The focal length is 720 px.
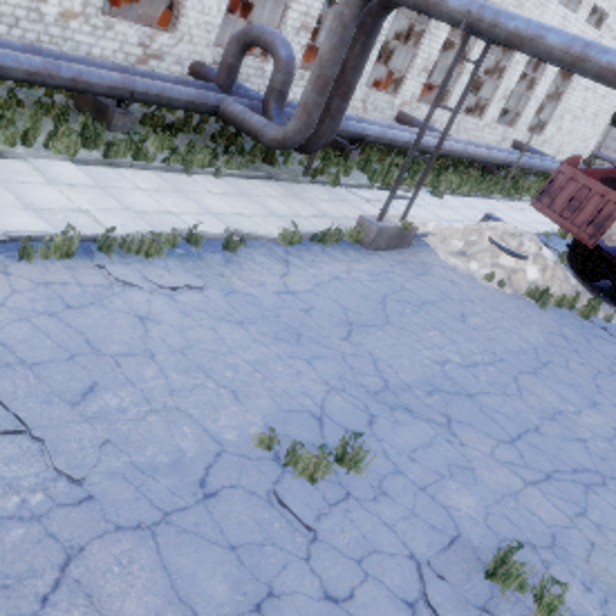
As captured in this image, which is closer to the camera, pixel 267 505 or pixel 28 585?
pixel 28 585

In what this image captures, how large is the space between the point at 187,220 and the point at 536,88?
34.8 meters

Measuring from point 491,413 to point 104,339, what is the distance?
5897 mm

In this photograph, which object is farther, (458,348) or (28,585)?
(458,348)

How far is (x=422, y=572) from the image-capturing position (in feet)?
22.8

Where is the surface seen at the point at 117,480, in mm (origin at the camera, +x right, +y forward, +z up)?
(-1750, 6354, -1564)

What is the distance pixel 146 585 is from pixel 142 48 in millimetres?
18794

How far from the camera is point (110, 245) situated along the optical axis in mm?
10221

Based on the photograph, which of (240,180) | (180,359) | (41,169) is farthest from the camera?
(240,180)

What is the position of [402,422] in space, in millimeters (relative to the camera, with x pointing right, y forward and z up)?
(1184, 9579, -1503)

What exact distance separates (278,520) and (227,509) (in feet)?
1.71

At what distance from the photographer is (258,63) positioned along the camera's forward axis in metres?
25.0

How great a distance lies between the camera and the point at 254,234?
13485 millimetres

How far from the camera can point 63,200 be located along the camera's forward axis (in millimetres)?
11567

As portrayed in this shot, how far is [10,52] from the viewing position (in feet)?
44.7

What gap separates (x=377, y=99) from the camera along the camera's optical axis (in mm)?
31437

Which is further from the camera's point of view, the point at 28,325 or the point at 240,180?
the point at 240,180

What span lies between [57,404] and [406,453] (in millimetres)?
4269

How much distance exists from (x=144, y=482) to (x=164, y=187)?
8.91 m

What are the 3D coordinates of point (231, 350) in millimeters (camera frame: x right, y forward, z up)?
(-1046, 9387, -562)

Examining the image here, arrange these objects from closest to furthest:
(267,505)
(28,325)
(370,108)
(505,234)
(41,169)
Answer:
(267,505), (28,325), (41,169), (505,234), (370,108)

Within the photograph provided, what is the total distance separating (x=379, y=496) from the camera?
310 inches

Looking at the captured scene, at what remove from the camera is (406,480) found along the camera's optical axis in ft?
27.5
